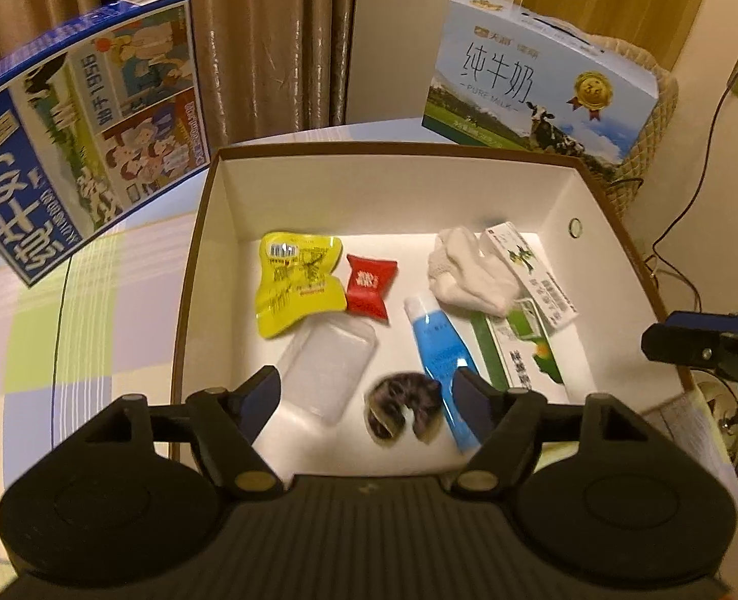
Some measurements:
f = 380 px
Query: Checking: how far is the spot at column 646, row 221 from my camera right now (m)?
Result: 0.762
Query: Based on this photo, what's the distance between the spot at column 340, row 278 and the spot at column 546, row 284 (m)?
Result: 0.202
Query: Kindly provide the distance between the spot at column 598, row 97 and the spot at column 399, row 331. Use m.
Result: 0.344
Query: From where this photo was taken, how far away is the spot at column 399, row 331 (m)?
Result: 0.335
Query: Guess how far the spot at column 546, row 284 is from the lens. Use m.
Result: 0.345
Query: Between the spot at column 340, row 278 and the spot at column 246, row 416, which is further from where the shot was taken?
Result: spot at column 340, row 278
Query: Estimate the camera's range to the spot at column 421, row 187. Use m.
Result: 0.336
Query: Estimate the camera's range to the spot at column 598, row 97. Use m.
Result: 0.325
